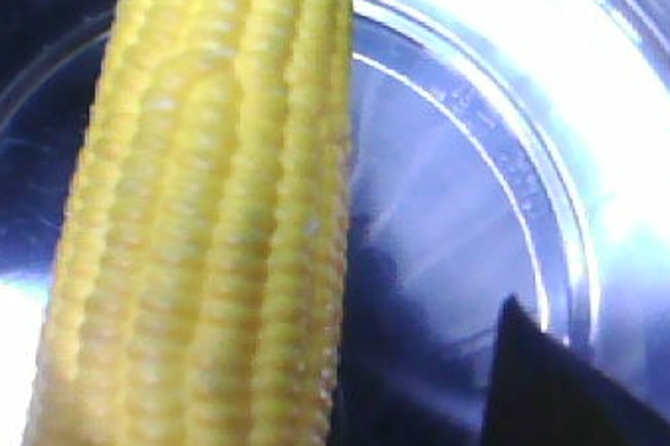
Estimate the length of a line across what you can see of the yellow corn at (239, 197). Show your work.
Real span ≈ 4.0 cm
Edge pixels: (74, 177), (347, 211)
Apparent span = √((347 - 74)² + (211 - 177)²) = 275 px
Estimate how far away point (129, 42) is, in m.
0.144
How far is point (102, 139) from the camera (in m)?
0.139
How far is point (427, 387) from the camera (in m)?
0.184
